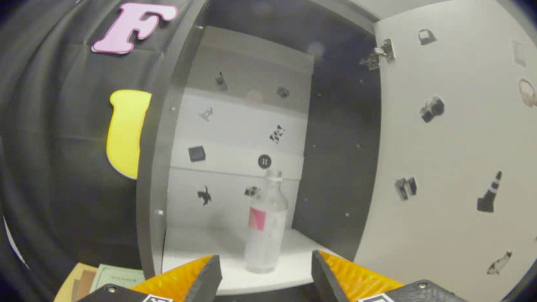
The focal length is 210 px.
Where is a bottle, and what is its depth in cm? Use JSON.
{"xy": [267, 230], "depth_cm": 31.3}
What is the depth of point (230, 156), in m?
0.531
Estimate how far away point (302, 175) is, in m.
0.609
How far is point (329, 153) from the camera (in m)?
0.509
